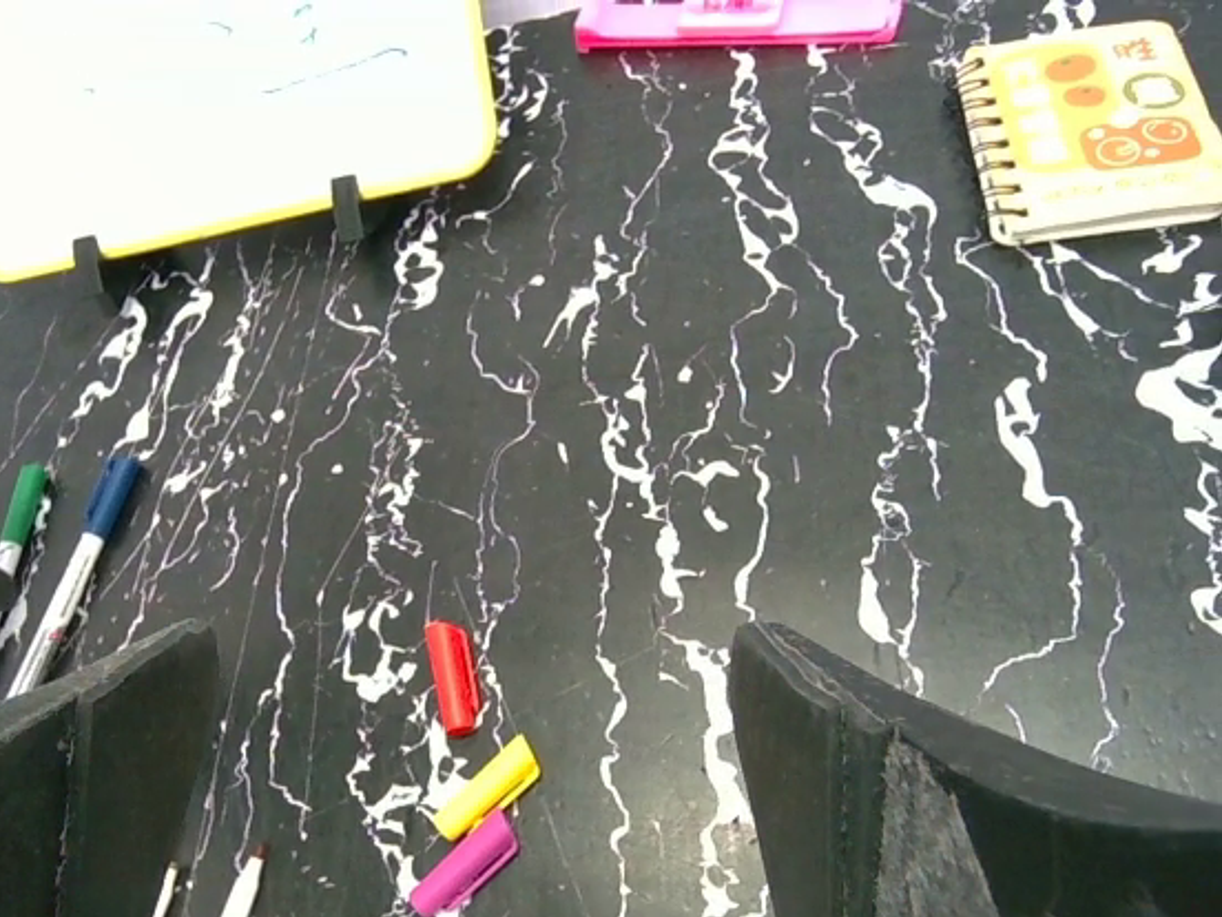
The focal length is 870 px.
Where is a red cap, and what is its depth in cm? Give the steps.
Position in the image: (452, 658)
Edges: (444, 622), (466, 733)
Size in pixels = sqrt((466 - 444)^2 + (733 - 622)^2) = 113 px
True size ≈ 4.2 cm
Distance = focal length * true size / size in pixels = 870 * 4.2 / 113 = 32.3 cm
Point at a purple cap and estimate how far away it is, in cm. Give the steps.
Position in the image: (490, 842)
Edges: (419, 911), (510, 828)
Size in pixels = sqrt((510 - 419)^2 + (911 - 828)^2) = 123 px
True size ≈ 4.1 cm
Distance = focal length * true size / size in pixels = 870 * 4.1 / 123 = 29.0 cm
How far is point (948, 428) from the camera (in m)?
0.315
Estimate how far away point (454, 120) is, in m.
0.405
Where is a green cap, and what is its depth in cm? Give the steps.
Position in the image: (34, 477)
Edges: (12, 544), (37, 464)
Size in pixels = sqrt((37 - 12)^2 + (544 - 464)^2) = 84 px
True size ≈ 4.2 cm
Distance = focal length * true size / size in pixels = 870 * 4.2 / 84 = 43.5 cm
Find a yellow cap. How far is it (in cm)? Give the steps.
Position in the image: (510, 774)
Edges: (441, 831), (532, 753)
Size in pixels = sqrt((532 - 441)^2 + (831 - 753)^2) = 120 px
True size ≈ 4.0 cm
Distance = focal length * true size / size in pixels = 870 * 4.0 / 120 = 29.0 cm
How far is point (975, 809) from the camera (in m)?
0.073
